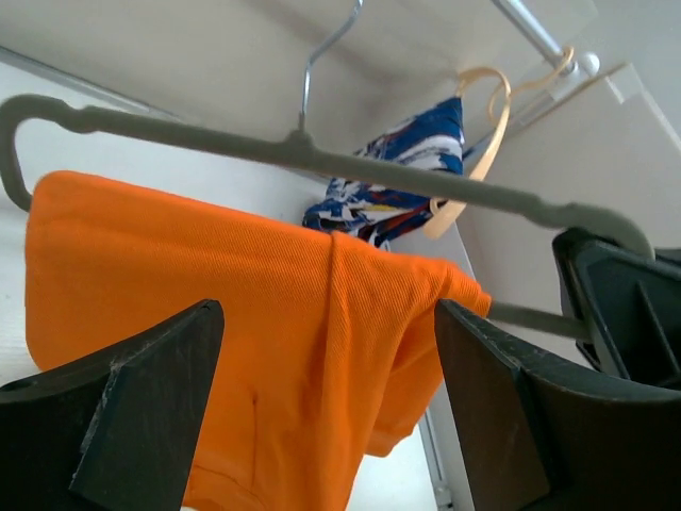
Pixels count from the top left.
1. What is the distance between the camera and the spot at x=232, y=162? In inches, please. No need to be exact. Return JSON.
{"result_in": 30}
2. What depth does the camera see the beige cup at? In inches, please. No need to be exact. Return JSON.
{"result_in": null}
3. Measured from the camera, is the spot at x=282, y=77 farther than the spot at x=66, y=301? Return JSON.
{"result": true}
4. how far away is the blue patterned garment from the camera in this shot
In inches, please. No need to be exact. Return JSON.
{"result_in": 25}
